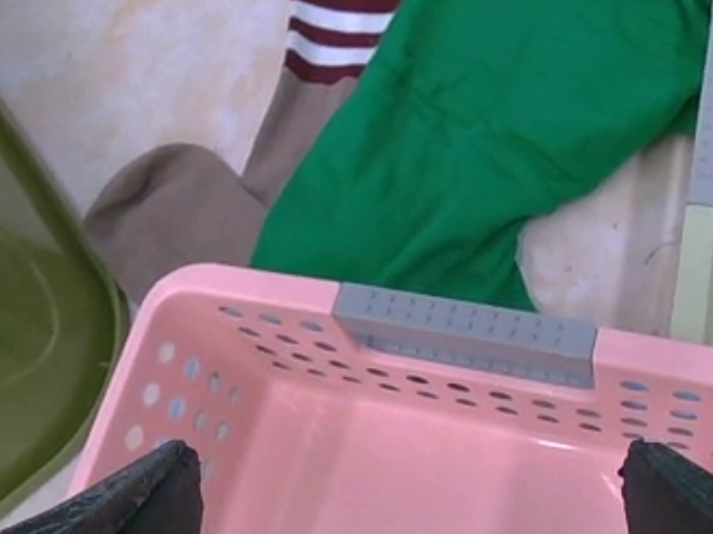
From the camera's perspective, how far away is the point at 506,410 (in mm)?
289

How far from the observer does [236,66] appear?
477mm

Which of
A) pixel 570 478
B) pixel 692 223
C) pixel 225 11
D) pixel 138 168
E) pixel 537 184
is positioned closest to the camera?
pixel 692 223

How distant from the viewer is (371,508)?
317 millimetres

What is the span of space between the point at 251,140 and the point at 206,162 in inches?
1.02

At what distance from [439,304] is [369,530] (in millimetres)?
111

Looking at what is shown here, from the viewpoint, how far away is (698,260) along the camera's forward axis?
265mm

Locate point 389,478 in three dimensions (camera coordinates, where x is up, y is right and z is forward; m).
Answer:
(-0.080, 0.013, 0.320)

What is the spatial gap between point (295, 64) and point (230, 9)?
73mm

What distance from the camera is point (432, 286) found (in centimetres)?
36.3

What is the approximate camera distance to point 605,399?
25.1 cm

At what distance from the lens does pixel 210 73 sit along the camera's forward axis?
1.577ft

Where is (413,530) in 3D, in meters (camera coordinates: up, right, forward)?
(-0.098, 0.021, 0.309)

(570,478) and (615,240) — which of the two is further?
(615,240)

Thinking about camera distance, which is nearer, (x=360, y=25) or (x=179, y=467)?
(x=179, y=467)

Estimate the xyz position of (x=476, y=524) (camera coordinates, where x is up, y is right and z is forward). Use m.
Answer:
(-0.094, 0.044, 0.303)

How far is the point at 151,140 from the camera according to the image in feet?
1.553

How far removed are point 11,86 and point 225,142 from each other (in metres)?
0.152

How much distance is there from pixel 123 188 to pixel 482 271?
0.187 metres

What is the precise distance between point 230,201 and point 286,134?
1.74 inches

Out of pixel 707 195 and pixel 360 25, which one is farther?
pixel 360 25

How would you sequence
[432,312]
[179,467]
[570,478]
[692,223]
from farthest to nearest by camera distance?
[570,478] → [692,223] → [432,312] → [179,467]

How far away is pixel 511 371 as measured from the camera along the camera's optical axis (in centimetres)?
25.5
